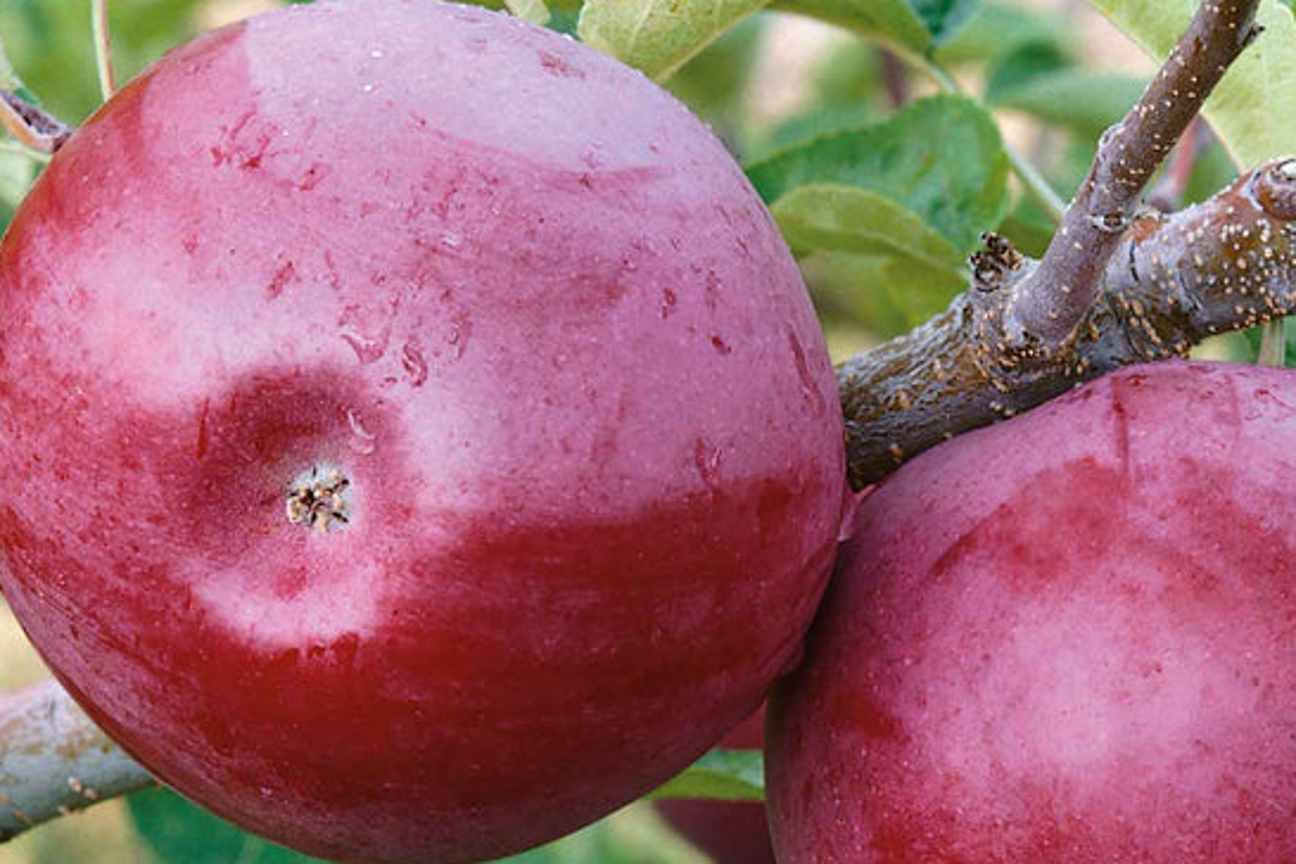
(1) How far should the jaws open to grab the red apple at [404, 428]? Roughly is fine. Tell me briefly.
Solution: 73 millimeters, roughly.
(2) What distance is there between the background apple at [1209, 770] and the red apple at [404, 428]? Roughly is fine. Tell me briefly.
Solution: Close to 74 millimeters.
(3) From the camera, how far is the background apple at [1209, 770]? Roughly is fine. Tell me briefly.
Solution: About 284 millimeters from the camera.
